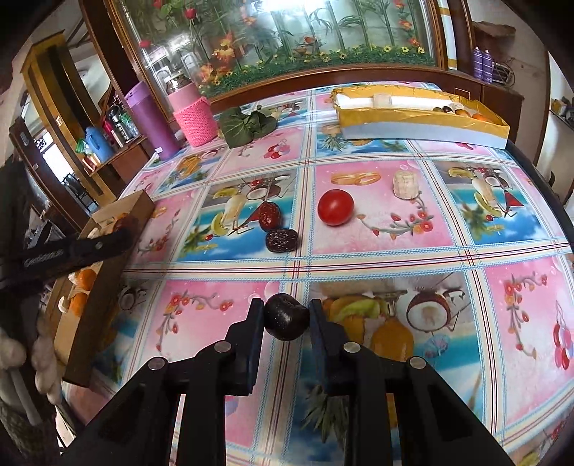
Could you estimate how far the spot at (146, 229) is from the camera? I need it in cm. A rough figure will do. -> 28
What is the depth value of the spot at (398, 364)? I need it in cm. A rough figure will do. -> 7
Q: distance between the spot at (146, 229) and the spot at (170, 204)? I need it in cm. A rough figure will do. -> 5
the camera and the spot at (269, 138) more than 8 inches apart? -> Yep.
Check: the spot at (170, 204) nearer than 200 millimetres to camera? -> Nope.
